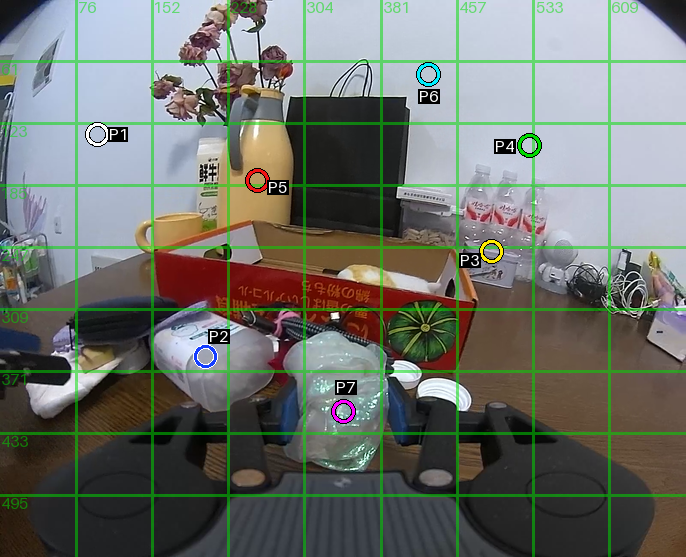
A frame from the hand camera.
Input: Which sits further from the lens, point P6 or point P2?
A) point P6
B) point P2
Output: A
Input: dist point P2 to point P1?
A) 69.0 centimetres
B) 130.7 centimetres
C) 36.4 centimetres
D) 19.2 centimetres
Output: B
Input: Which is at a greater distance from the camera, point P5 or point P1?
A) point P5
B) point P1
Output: B
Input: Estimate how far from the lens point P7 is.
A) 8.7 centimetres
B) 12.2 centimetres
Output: B
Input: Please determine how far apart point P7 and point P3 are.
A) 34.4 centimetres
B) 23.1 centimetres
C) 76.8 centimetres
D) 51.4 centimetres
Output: D
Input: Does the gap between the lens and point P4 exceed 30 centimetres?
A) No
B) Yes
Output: B
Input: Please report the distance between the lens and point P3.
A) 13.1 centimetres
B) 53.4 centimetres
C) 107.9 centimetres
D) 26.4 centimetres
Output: B
